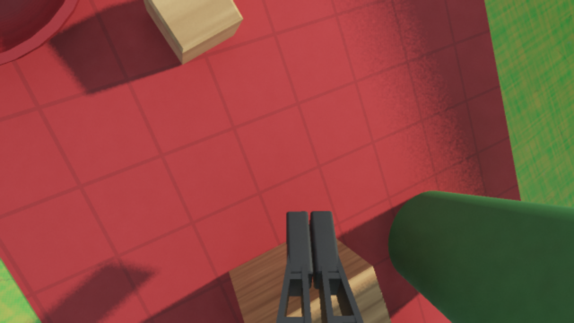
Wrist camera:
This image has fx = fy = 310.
**Question:** In this picture, how far from the camera is the cup @ (487,257)? Use cm. Use a full sentence.
**Answer:** In this image, the depth of the cup @ (487,257) is roughly 12.3 centimeters.

**Question:** Depth reading at the block @ (194,23)? Use cm. Use a full sentence.
**Answer:** From the look of it, the block @ (194,23) is 11.5 centimeters from the camera.

**Question:** quick check: point (30,39) or the cube @ (267,281) closer to cam? Use a full sentence.
**Answer:** In this photo, of point (30,39) and the cube @ (267,281), the one closer to the camera is point (30,39).

**Question:** Where along the depth axis is point (174,117), counting from the camera? Use cm. Use a full sentence.
**Answer:** From the look of it, point (174,117) is 14.2 centimeters from the camera.

**Question:** the depth at point (337,137)? Use cm. Use a full sentence.
**Answer:** Measured from the camera, point (337,137) is 16.9 centimeters away.

**Question:** From where this photo was taken, how far away is point (204,141)? Use cm. Use a full sentence.
**Answer:** The distance from the camera to point (204,141) is 14.7 centimeters.

**Question:** Where along the depth axis is point (346,71), counting from the camera? Use cm. Use a full sentence.
**Answer:** The photo places point (346,71) at a depth of 16.6 centimeters.

**Question:** If I'm looking through this camera, how far away is point (483,215)? Use cm. Use a full sentence.
**Answer:** From the lens, point (483,215) is about 13.9 centimeters away.

